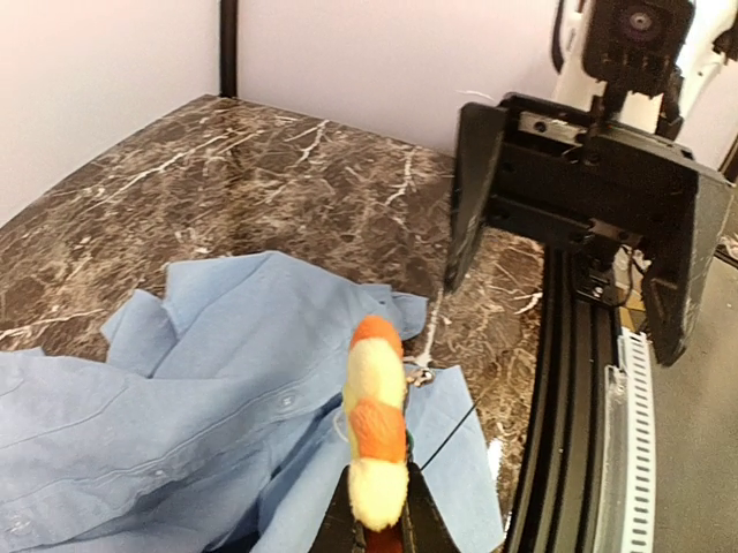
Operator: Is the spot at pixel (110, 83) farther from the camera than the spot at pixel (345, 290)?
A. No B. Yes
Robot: B.
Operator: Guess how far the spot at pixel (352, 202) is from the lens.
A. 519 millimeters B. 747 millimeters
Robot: A.
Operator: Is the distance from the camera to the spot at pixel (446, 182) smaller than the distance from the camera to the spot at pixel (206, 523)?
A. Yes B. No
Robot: B.
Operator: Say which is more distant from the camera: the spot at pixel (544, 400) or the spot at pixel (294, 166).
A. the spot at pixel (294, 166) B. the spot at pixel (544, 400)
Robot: A.
